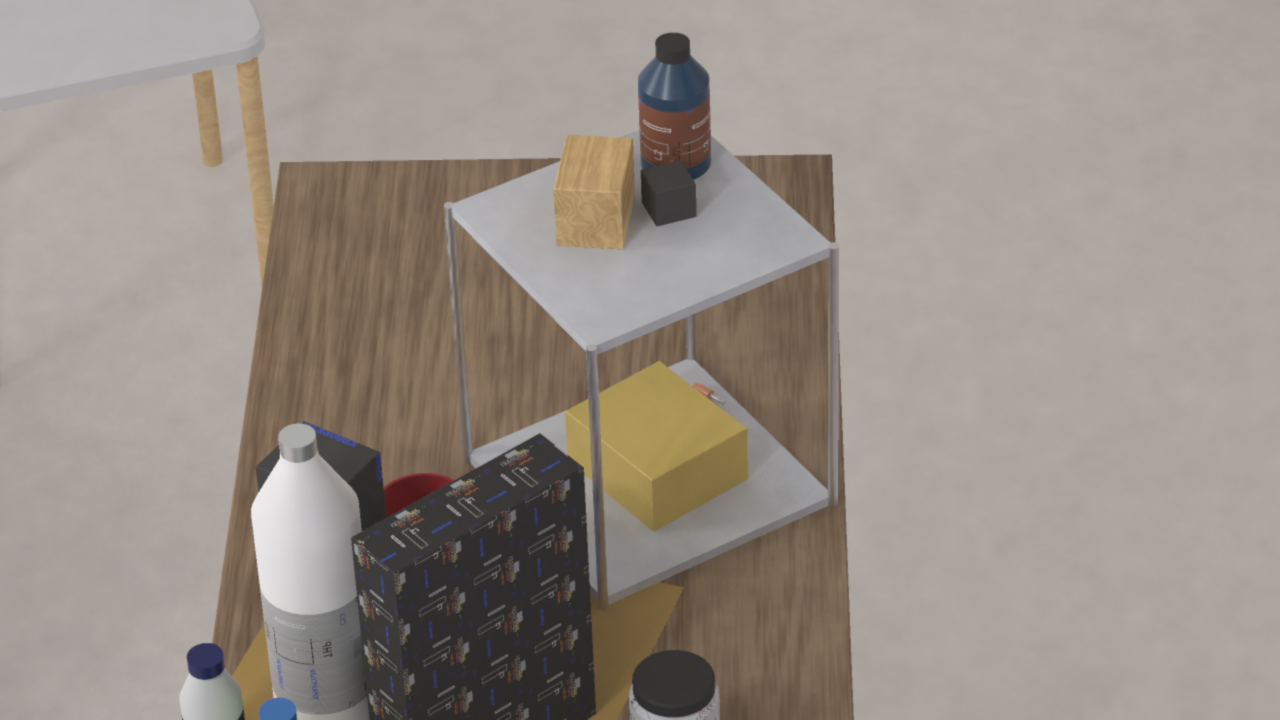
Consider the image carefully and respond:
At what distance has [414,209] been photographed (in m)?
3.918

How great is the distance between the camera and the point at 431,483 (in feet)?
11.440

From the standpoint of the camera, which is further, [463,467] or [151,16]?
[151,16]

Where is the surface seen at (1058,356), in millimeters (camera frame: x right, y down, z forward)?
(538, -4, 5084)

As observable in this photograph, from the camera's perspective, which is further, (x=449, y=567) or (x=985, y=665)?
(x=985, y=665)

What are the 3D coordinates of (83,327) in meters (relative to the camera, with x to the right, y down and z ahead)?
(-0.730, -0.043, 5.186)

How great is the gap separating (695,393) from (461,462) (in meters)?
0.228

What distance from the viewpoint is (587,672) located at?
332.6cm

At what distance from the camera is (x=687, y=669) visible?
3221 mm

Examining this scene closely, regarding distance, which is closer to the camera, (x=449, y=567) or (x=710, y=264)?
(x=449, y=567)

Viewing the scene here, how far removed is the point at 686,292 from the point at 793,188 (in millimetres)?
616

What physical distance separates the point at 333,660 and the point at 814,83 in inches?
95.31

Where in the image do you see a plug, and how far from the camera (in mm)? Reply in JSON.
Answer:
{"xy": [708, 392], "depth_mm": 3658}

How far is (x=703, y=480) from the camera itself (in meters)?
3.533

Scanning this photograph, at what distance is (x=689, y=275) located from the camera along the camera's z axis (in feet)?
10.988

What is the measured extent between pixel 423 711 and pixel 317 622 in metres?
0.122

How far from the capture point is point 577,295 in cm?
333.2

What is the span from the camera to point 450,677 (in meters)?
3.206
